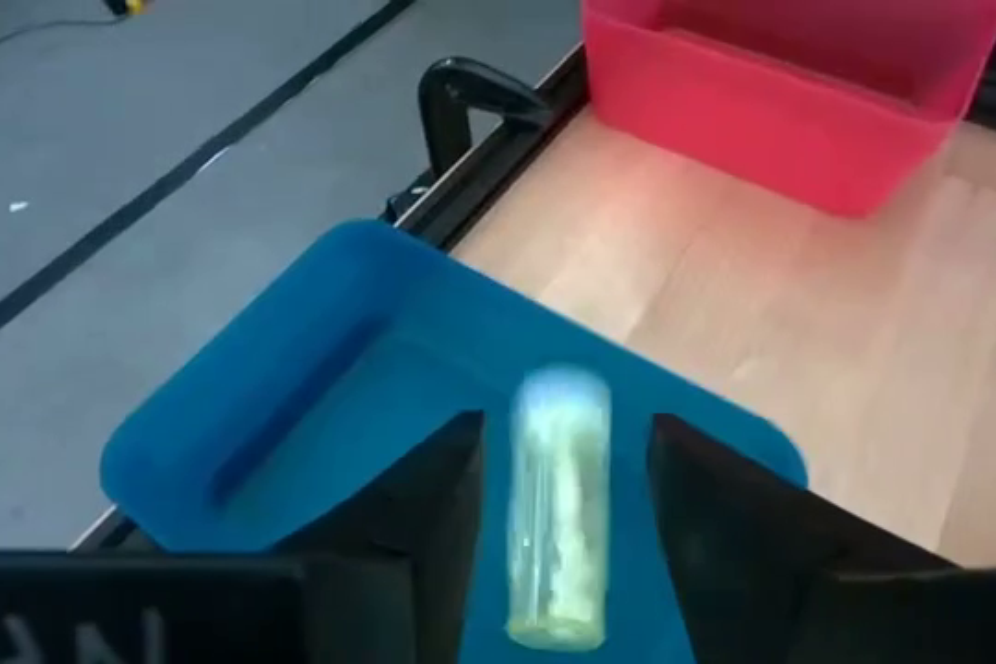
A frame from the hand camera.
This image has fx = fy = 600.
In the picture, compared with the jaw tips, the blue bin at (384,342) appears higher.
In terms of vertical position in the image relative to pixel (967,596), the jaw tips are further up.
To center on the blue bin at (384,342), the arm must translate left.
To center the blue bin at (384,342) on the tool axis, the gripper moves 68 millimeters left and 36 millimeters down.
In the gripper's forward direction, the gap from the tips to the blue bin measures 149 millimeters.
